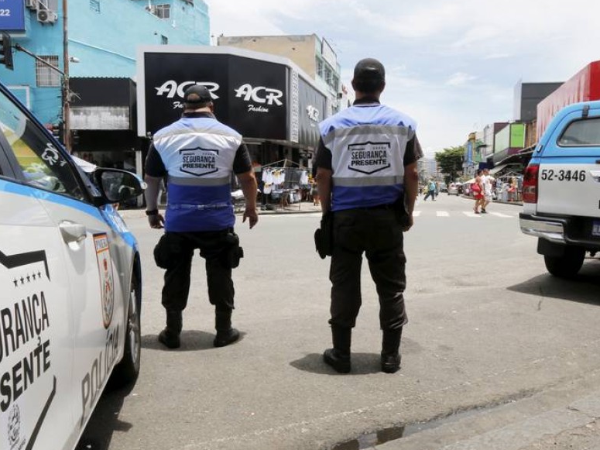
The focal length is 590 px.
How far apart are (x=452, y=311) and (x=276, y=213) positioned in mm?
15211

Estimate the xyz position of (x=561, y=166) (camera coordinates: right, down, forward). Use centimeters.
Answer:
(269, -60, 598)

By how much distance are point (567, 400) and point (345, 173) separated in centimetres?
187

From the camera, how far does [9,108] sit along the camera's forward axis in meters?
2.25

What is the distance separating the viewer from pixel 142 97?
74.2ft

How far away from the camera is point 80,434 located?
1.98 m

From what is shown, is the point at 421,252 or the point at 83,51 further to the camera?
the point at 83,51

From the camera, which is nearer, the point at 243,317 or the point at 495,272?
the point at 243,317

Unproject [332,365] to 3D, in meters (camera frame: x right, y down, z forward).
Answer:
(0.21, 0.92, 3.82)

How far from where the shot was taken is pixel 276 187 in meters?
22.3

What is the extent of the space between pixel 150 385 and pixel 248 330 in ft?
4.24

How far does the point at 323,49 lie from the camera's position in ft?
174

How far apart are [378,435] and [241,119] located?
22.1 metres

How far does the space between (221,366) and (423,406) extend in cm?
135

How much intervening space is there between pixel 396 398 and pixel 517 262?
554cm

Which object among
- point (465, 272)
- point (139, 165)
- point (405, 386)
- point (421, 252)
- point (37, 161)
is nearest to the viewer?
point (37, 161)

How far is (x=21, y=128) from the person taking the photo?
90.9 inches

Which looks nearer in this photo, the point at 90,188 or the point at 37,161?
the point at 37,161

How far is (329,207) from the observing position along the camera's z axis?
3.80 m

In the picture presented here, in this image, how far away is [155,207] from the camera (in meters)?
4.25

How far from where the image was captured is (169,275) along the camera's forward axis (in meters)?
4.13

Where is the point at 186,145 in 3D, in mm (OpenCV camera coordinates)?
(-764, -536, 3975)

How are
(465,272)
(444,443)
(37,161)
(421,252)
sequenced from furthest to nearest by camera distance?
(421,252) → (465,272) → (444,443) → (37,161)
